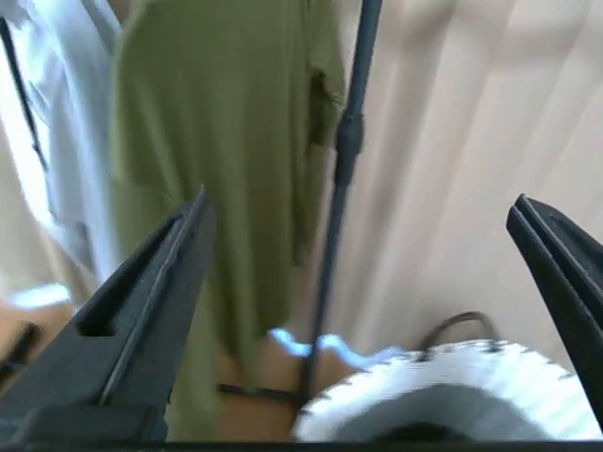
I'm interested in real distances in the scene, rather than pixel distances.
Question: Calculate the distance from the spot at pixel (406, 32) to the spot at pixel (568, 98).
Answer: Best guess: 0.311 meters.

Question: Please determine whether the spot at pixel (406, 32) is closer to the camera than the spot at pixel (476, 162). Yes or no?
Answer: yes

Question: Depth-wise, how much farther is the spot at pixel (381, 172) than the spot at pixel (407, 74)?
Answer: It's 0.131 meters deeper.

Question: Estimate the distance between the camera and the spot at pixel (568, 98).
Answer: It's roughly 0.653 meters from the lens.

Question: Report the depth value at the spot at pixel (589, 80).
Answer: About 0.630 meters from the camera.

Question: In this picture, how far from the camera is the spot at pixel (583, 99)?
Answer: Looks like 0.653 meters.

